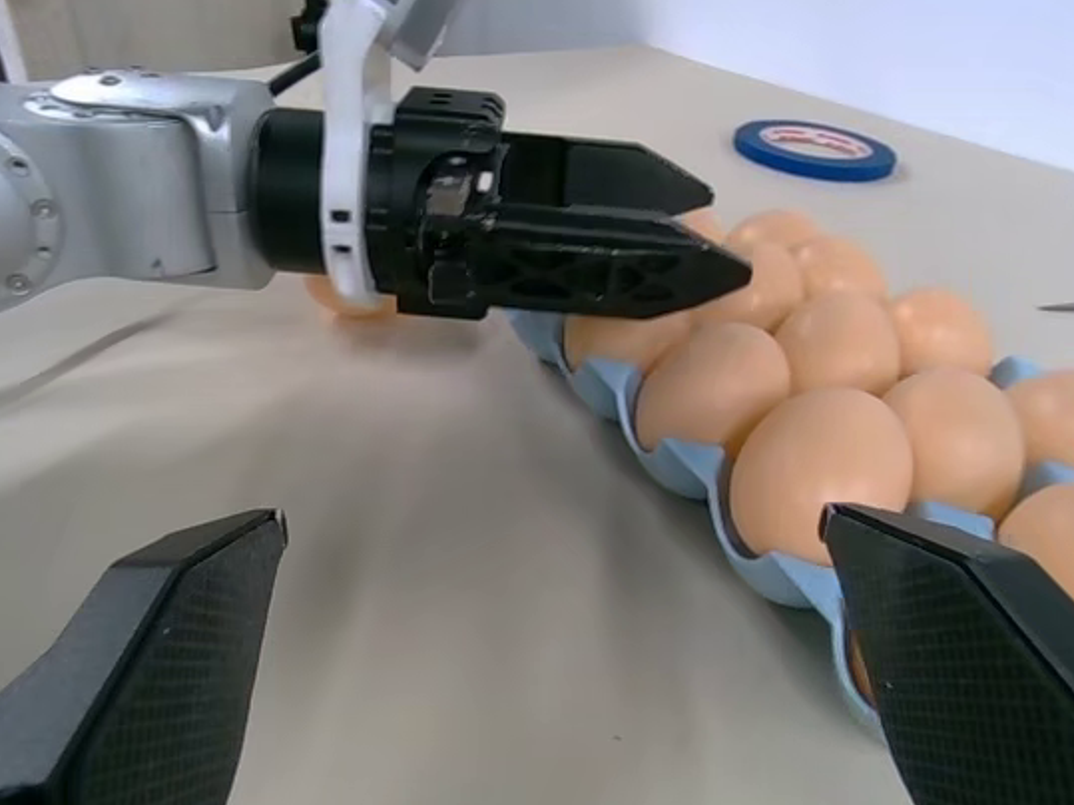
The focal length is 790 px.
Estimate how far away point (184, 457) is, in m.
0.254
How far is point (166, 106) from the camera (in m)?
0.212
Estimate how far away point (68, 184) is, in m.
0.212
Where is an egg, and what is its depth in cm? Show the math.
Position in the image: (833, 445)
Edge pixels: (740, 535), (896, 414)
Span in pixels = sqrt((896 - 740)^2 + (535 - 414)^2) = 197 px
Actual span: about 5.1 cm
Distance = focal length * actual span / span in pixels = 790 * 5.1 / 197 = 20.5 cm
